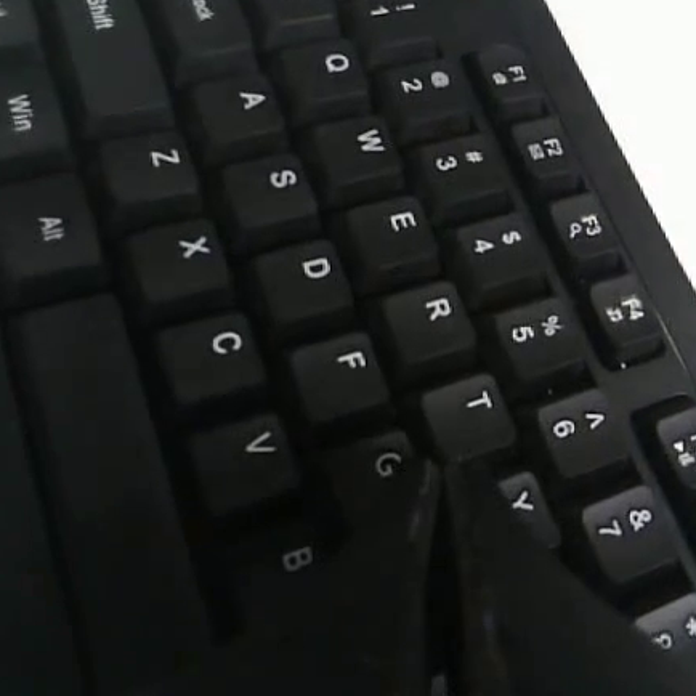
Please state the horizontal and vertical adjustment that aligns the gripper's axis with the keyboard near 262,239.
left by 3.2 centimetres and up by 4.0 centimetres
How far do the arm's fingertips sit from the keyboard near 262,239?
6.5 centimetres
